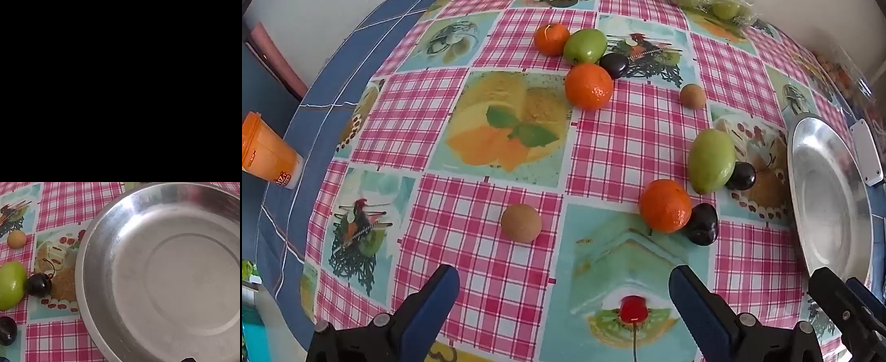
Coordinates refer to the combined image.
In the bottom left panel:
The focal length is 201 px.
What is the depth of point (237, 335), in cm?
15.3
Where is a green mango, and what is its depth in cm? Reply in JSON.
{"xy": [10, 285], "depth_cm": 19.0}
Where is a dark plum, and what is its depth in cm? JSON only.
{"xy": [39, 284], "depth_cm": 19.4}
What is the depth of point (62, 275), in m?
0.218
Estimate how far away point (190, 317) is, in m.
0.171
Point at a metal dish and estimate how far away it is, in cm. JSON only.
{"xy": [190, 282], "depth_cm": 18.3}
